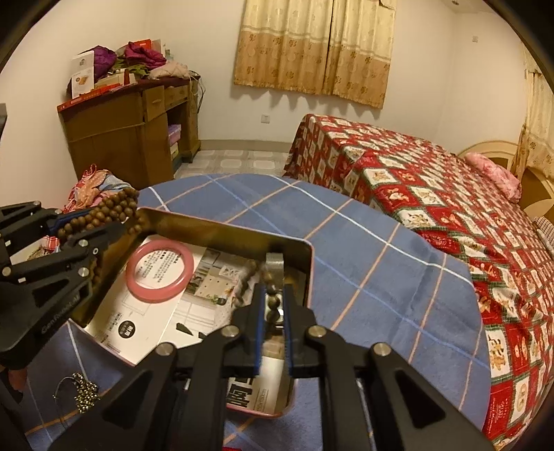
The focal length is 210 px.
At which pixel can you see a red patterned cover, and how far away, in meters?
(433,194), 0.417 meters

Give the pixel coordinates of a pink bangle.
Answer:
(159, 271)

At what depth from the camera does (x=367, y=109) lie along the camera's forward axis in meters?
1.81

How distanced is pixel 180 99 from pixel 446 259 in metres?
1.74

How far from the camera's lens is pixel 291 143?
2.09m

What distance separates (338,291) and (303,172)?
1.06m

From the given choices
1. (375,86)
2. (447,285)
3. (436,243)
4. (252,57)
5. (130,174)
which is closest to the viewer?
(447,285)

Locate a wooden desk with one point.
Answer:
(132, 128)

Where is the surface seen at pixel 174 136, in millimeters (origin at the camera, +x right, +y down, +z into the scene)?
(-703, -734, 1315)

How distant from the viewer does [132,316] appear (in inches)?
6.41

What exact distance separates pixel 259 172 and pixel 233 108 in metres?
0.78

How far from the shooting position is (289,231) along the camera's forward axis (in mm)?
275

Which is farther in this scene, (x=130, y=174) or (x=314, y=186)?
(x=130, y=174)

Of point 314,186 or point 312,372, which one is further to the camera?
point 314,186

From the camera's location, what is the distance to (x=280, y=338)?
6.68 inches

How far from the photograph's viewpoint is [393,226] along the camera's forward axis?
289mm

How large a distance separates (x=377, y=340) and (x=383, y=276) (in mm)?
85

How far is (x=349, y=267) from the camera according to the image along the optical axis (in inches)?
9.37

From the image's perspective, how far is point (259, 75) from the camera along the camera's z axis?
1537 millimetres

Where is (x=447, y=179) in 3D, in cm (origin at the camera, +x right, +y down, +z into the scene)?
(73.3, -23.9, 62.8)
